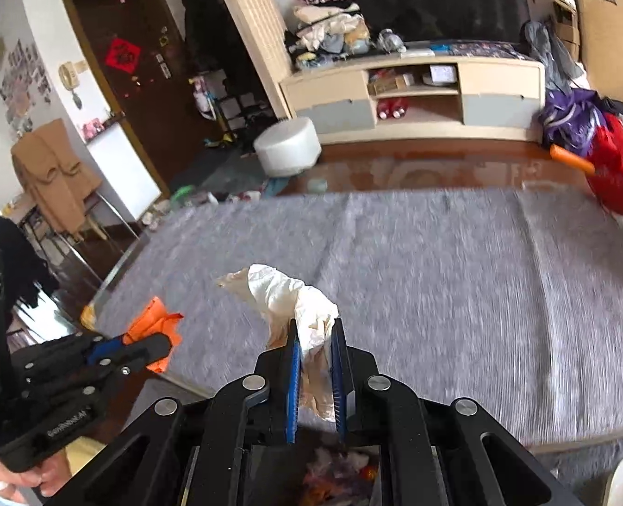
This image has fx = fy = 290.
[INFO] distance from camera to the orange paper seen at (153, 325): 164 millimeters
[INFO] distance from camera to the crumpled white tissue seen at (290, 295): 128 millimeters
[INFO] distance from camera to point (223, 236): 556 millimeters
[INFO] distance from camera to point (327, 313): 115 millimeters
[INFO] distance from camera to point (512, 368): 226 millimeters
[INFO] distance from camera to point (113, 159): 1433 millimeters
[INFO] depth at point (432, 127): 1355 millimeters
